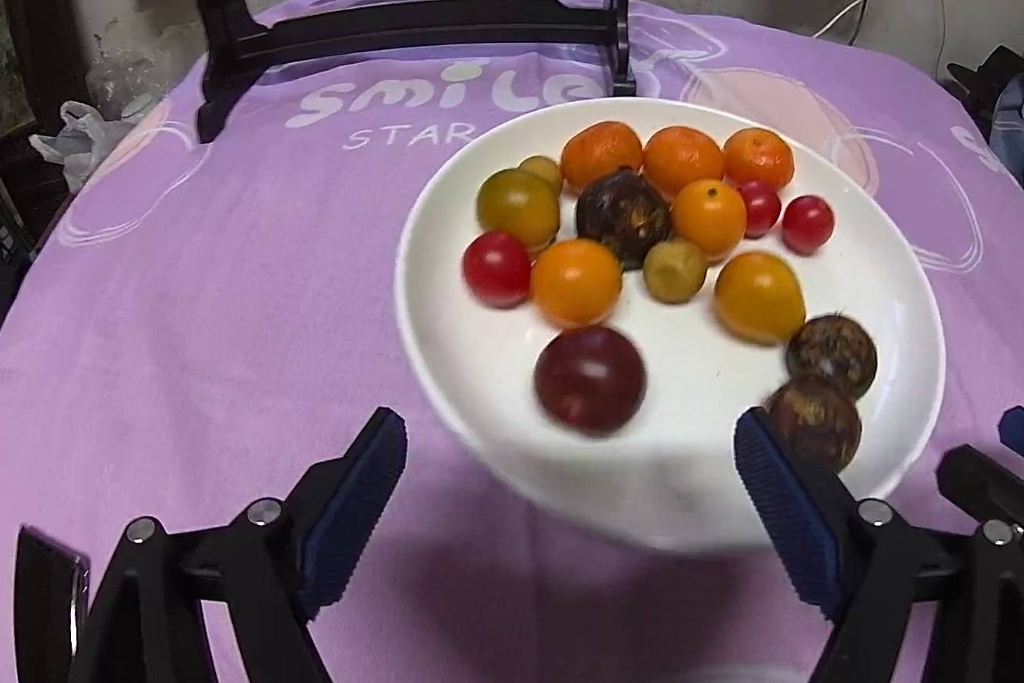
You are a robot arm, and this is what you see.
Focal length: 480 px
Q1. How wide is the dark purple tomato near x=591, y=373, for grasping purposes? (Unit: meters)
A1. 0.037 m

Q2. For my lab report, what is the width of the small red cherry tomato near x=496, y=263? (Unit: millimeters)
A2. 28 mm

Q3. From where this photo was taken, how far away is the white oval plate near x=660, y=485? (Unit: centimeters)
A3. 15.9 cm

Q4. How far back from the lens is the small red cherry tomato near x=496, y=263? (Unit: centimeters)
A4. 19.0 cm

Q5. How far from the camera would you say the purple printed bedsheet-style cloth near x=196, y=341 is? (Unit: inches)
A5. 7.3 in

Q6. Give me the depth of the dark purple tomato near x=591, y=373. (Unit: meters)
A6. 0.150 m

